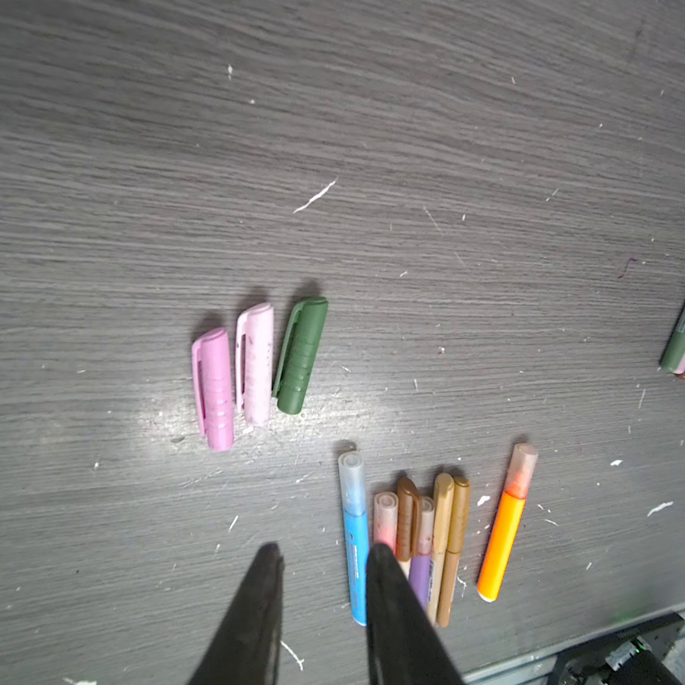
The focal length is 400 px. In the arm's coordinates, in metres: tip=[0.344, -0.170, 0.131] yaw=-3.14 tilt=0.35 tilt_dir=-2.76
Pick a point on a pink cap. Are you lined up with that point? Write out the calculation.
Pink cap: at (209, 349)
Going straight down, the gripper lands at: (242, 378)
Gap right in the picture ≈ -0.014 m
Gap up in the picture ≈ 0.016 m
Picture right, in the arm's axes = (cos(yaw), sin(yaw)) = (cos(-3.14), sin(-3.14)) = (-1.000, -0.002)
Picture up, in the arm's axes = (-sin(yaw), cos(yaw)) = (0.002, -1.000)
Move = gap right · picture right + gap up · picture up = -0.014 · (-1.000, -0.002) + 0.016 · (0.002, -1.000) = (0.014, -0.016) m
Target = tip + move = (0.344, -0.170) + (0.014, -0.016) = (0.358, -0.186) m
Length of the move = √(0.014² + (-0.016)²) = 0.021 m
Lined up (within 0.02 m)? 0.021 ≥ 0.02, so no
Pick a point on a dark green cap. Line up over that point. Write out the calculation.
Dark green cap: at (309, 314)
Going straight down, the gripper lands at: (242, 378)
Gap right in the picture ≈ 0.034 m
Gap up in the picture ≈ 0.027 m
Picture right, in the arm's axes = (cos(yaw), sin(yaw)) = (cos(-3.14), sin(-3.14)) = (-1.000, -0.002)
Picture up, in the arm's axes = (-sin(yaw), cos(yaw)) = (0.002, -1.000)
Move = gap right · picture right + gap up · picture up = 0.034 · (-1.000, -0.002) + 0.027 · (0.002, -1.000) = (-0.034, -0.027) m
Target = tip + move = (0.344, -0.170) + (-0.034, -0.027) = (0.310, -0.197) m
Length of the move = √((-0.034)² + (-0.027)²) = 0.043 m
Lined up to begin with (within 0.02 m)? 0.043 ≥ 0.02, so no
